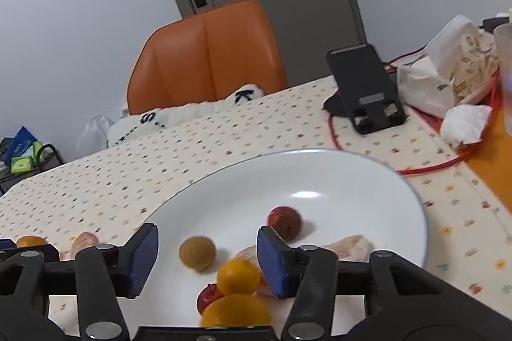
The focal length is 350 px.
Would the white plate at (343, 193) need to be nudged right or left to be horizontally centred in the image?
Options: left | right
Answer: left
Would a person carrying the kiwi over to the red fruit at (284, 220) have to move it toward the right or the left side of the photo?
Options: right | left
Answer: right
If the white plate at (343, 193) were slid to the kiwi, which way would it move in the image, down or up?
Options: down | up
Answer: down
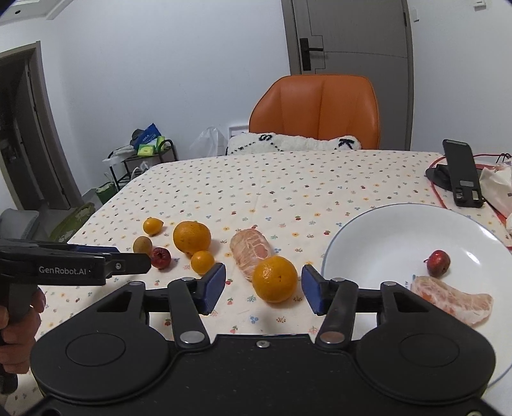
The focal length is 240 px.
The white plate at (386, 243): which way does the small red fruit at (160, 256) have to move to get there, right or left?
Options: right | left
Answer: right
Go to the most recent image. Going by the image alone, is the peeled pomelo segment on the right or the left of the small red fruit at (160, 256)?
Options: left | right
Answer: right
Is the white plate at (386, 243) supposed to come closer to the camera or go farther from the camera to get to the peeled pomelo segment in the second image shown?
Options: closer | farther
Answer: closer
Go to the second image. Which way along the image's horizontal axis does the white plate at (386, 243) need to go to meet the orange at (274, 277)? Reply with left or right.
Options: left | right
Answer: left
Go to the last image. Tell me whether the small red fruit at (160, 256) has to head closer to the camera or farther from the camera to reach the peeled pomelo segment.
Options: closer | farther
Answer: closer
